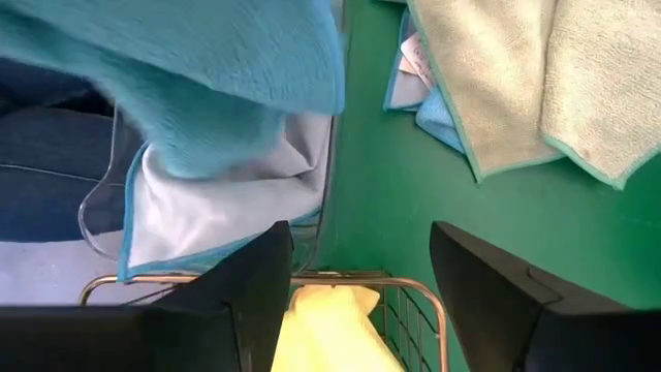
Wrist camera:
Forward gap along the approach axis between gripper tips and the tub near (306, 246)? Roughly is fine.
about 17 centimetres

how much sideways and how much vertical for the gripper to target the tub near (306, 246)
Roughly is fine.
3 centimetres left; 10 centimetres down

